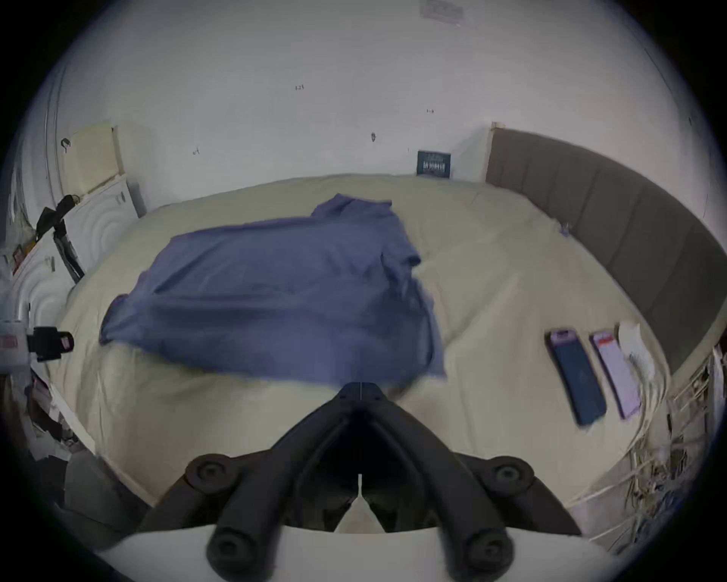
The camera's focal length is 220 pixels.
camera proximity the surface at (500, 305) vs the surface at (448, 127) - The surface at (500, 305)
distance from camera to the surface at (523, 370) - 20.4 centimeters
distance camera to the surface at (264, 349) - 23.0 centimeters
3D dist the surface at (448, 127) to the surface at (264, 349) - 117.8 centimeters
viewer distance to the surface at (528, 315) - 26.1 centimeters
